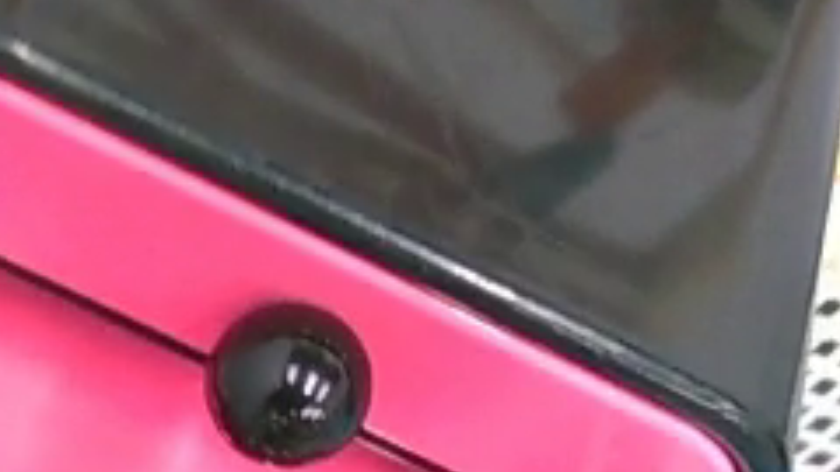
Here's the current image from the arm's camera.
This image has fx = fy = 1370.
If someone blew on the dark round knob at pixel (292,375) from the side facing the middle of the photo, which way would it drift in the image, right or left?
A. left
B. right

A. left

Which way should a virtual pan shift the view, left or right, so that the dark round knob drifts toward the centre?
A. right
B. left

B. left

